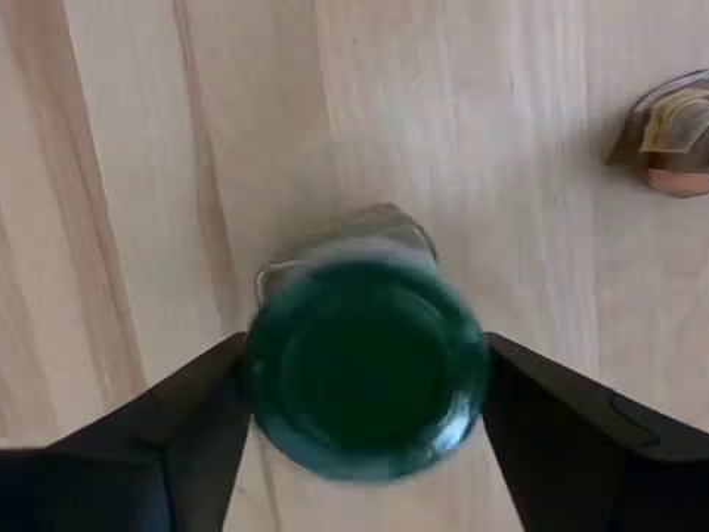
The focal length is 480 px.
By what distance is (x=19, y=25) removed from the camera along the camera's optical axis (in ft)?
0.570

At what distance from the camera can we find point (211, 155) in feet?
0.598

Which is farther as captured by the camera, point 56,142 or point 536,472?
point 56,142

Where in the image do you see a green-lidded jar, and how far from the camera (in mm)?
[364, 367], 88 mm

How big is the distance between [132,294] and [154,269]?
1.5cm

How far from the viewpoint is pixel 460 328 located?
89 mm

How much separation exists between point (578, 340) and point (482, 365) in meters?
0.122

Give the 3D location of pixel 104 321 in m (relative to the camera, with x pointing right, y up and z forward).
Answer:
(-0.106, -0.023, 0.195)

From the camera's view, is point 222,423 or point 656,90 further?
point 656,90

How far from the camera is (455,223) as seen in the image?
0.187 meters

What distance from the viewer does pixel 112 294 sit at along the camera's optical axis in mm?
193

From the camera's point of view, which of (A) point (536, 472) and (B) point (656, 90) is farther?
(B) point (656, 90)

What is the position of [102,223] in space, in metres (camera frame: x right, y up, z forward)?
(-0.102, 0.017, 0.187)

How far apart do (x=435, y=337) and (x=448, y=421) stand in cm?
1.6

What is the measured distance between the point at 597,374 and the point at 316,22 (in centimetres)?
17.3

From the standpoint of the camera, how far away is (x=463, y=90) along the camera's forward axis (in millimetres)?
178

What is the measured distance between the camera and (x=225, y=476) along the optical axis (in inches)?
3.18

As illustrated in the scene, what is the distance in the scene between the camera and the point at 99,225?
0.188 metres
